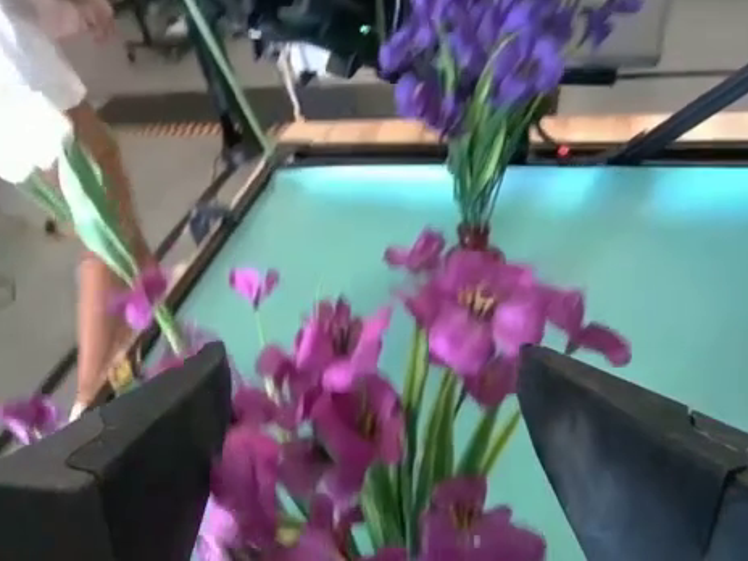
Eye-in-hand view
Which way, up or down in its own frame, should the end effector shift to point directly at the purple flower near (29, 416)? down
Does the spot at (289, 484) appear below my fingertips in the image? yes
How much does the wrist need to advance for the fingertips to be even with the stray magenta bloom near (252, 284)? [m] 0.146 metres
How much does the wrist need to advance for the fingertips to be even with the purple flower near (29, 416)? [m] 0.097 metres
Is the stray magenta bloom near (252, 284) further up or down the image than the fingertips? up
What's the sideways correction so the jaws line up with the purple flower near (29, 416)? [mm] left 143 millimetres
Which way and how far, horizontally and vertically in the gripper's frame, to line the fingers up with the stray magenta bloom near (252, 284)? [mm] left 49 millimetres and down 37 millimetres
